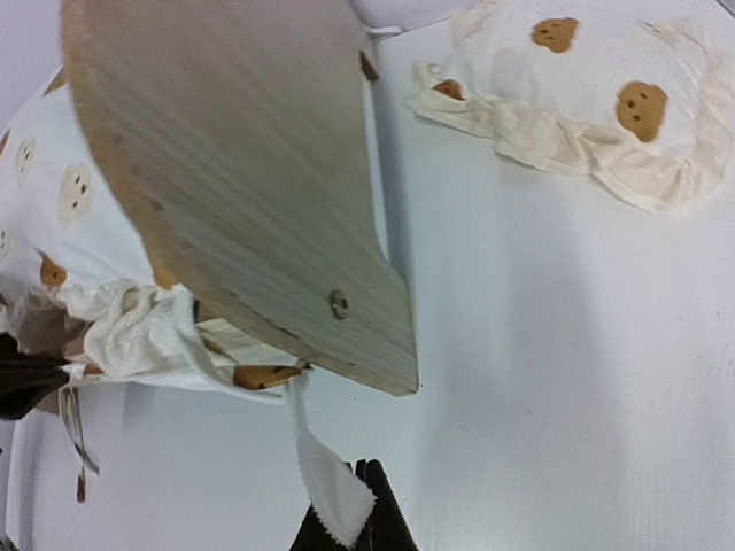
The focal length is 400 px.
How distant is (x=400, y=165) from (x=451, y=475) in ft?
0.77

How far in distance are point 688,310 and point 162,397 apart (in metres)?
0.42

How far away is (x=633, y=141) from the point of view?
0.620ft

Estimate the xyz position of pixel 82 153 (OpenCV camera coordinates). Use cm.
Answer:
(-16.2, -7.2, 18.4)

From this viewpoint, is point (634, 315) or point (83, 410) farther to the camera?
point (83, 410)

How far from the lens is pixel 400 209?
295 millimetres

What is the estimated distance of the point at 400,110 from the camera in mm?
343

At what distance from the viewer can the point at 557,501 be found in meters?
0.17

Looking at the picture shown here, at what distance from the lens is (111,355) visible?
0.18 meters

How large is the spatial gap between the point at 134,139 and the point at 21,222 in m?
0.22

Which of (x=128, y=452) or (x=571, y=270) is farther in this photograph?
(x=128, y=452)

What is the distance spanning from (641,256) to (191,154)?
24.0 centimetres

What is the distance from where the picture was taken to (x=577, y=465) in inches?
6.74

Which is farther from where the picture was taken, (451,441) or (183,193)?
(451,441)

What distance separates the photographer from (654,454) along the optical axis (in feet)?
0.50

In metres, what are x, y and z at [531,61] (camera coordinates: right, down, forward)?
(0.117, -0.146, 0.224)

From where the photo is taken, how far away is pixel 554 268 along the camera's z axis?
0.22 meters

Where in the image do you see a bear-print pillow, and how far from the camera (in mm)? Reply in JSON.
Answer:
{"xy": [574, 80], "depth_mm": 207}

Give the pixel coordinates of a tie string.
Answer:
[316, 465]
